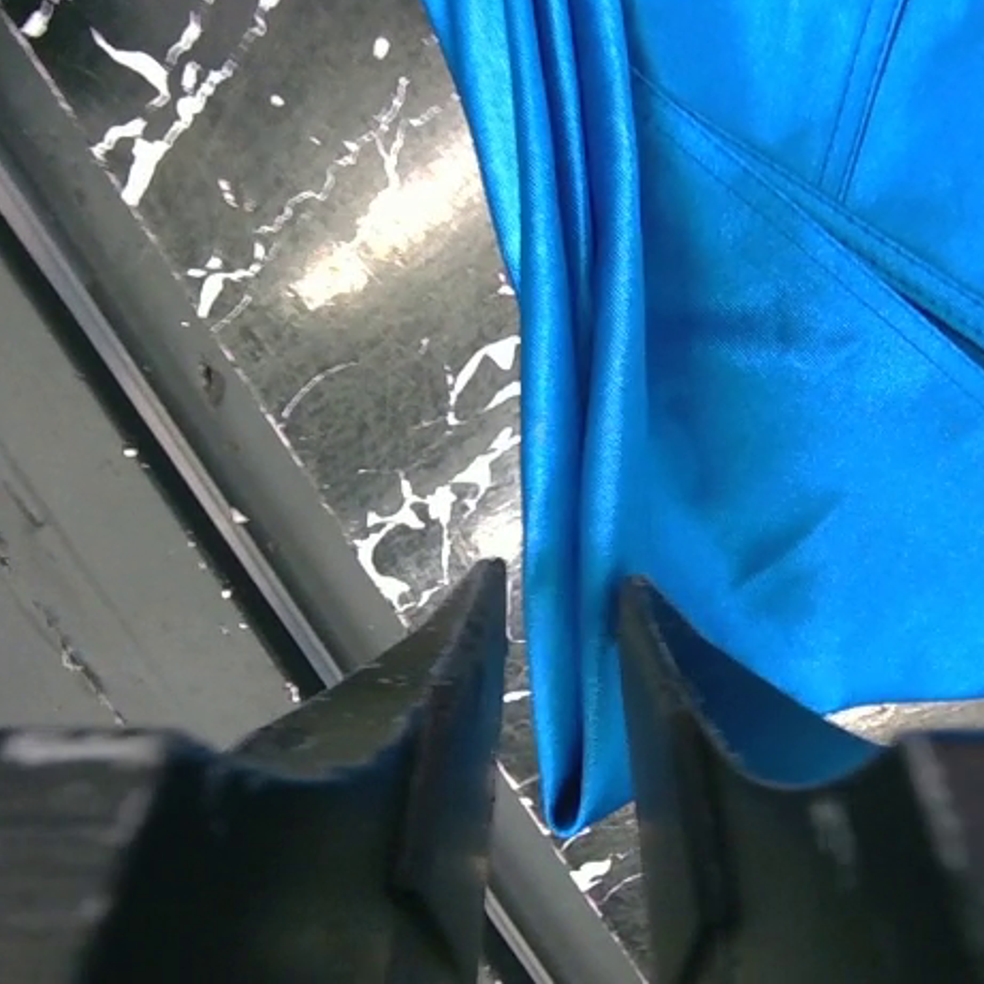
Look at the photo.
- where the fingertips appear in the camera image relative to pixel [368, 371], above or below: below
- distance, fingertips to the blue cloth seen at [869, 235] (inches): 3.9
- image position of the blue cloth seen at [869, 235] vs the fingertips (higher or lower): higher
